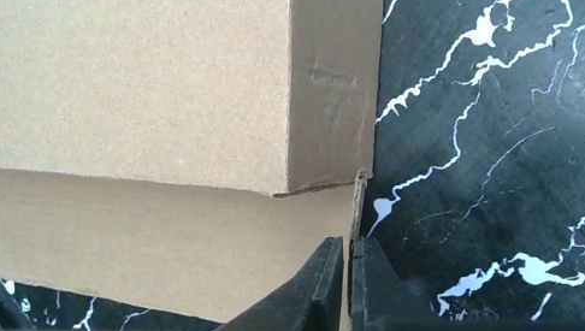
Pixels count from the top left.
the surface at (249, 321) further from lens than the surface at (366, 68)
Answer:
no
I'd like to know the distance between the surface at (300, 126) and the surface at (249, 321). [centimetres] Leave out the unit.
Answer:
6.6
Is the surface at (568, 294) more distant from the camera than 40 cm?
Answer:
no
What's the extra depth of the surface at (169, 267) beyond the surface at (332, 75), in centimetres? Leave out the unit.
Answer:
7.1
What's the camera depth reading for the surface at (300, 126), in centimetres? Leave out the unit.
Answer:
14.1
Work out how far the surface at (563, 270) is from the camera's viewpoint. [centimetres] Leave out the unit.
Answer:
15.7
what's the real distance the surface at (332, 75) to the surface at (568, 294)
[centimetres] Leave out the unit.
Answer:
10.3
